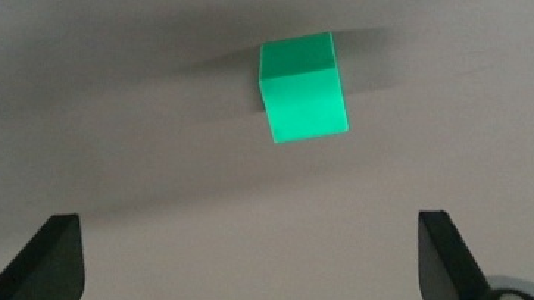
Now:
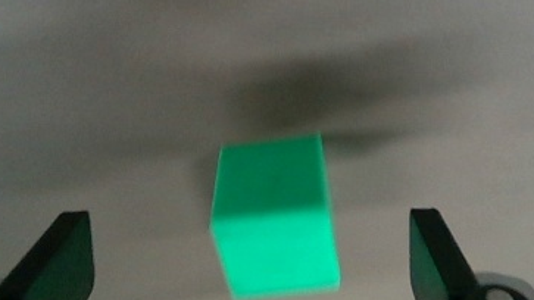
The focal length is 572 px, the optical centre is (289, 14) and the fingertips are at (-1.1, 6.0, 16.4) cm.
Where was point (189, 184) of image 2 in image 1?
[236, 73]
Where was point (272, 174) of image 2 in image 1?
[299, 54]
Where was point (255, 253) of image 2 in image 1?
[289, 106]
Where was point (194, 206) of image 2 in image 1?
[240, 90]
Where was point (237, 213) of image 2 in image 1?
[277, 76]
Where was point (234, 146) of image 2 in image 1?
[268, 41]
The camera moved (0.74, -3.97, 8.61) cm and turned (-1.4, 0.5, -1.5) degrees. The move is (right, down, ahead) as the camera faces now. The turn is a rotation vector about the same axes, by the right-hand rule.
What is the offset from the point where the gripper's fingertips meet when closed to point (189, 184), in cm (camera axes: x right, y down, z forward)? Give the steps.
Match in image 1: (236, 73)
Lens distortion: small
With the camera's turn undone = (236, 73) rotated by (1.4, -0.5, 1.5) degrees = (230, 57)
Shift in y = 57 - 184 = -127 px
Pixels from centre = 57 - 14 = 43 px
Depth = (focal length * move down - pixels from centre * move ahead) / shift = (572 * (-3.97) - 43 * 8.61) / (-127) = (-2270.84 - 370.23) / (-127) = -2641.07 / (-127) = 20.8 cm
Right of the camera = (x - centre x) * depth / focal length = (189 - 289) * 20.8 / 572 = -3.6 cm
Down from the camera = (y - centre y) * depth / focal length = (184 - 14) * 20.8 / 572 = 6.2 cm
From the fingertips = (right, down, depth) - fingertips = (-3.6, 6.2, 20.8) - (-1.1, 6.0, 16.4) = (-2.5, 0.2, 4.4) cm
Would closing now pinch that exact spot? no
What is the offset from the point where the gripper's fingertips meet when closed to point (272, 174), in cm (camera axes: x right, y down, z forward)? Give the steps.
Match in image 1: (299, 54)
Lens distortion: small
With the camera's turn undone = (299, 54) rotated by (1.4, -0.5, 1.5) degrees = (293, 40)
Shift in y = 40 - 174 = -134 px
Pixels from centre = 40 - 14 = 26 px
Depth = (focal length * move down - pixels from centre * move ahead) / shift = (572 * (-3.97) - 26 * 8.61) / (-134) = (-2270.84 - 223.86) / (-134) = -2494.7 / (-134) = 18.6 cm
Right of the camera = (x - centre x) * depth / focal length = (272 - 289) * 18.6 / 572 = -0.6 cm
Down from the camera = (y - centre y) * depth / focal length = (174 - 14) * 18.6 / 572 = 5.2 cm
From the fingertips = (right, down, depth) - fingertips = (-0.6, 5.2, 18.6) - (-1.1, 6.0, 16.4) = (0.5, -0.8, 2.2) cm
Would closing now pinch that exact spot? no
